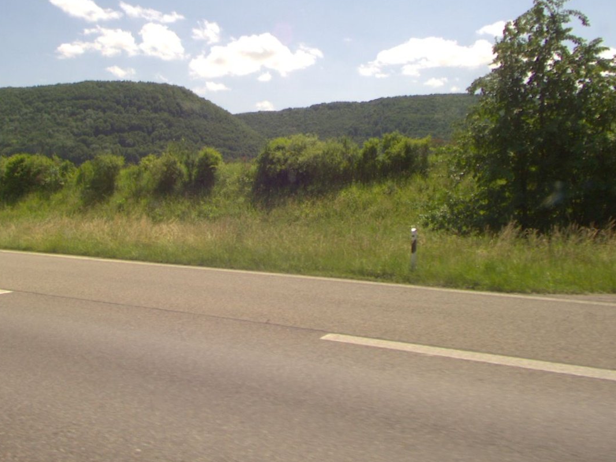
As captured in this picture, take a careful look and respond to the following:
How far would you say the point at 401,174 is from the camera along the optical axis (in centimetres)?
3007

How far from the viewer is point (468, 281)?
37.8ft

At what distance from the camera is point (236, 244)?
578 inches

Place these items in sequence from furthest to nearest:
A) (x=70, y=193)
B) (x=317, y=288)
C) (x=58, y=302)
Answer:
(x=70, y=193) → (x=317, y=288) → (x=58, y=302)

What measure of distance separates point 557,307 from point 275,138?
25.0 meters

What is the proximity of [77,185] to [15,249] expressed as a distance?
22751 mm

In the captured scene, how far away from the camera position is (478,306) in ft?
30.0

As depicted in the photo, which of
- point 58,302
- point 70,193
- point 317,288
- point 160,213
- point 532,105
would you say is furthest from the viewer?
point 70,193

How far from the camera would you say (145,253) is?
15460mm

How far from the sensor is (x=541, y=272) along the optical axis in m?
11.7

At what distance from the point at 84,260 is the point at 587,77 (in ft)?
50.4

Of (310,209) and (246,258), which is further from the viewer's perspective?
(310,209)

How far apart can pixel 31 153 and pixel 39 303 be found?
41.5 meters

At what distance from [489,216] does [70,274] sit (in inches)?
516

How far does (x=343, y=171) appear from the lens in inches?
1226

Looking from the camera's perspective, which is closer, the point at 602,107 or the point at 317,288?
the point at 317,288

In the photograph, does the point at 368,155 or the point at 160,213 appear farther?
the point at 160,213

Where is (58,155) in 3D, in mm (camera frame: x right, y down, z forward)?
(-19678, -5693, 42573)

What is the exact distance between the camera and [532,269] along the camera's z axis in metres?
12.2

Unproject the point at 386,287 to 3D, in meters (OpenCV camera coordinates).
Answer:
(1.43, 1.02, 10.96)

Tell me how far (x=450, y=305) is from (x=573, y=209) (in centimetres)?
1266

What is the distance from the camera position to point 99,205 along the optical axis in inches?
1432

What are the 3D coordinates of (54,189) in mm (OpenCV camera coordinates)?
(-18904, -2943, 40298)
